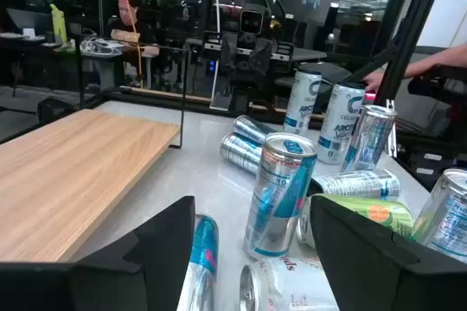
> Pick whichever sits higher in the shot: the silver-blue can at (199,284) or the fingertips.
the fingertips
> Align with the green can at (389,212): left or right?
right
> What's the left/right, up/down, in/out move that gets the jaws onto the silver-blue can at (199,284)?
left 32 mm, down 116 mm, forward 79 mm
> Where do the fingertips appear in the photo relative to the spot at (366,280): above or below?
above
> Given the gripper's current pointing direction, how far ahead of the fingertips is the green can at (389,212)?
187 mm
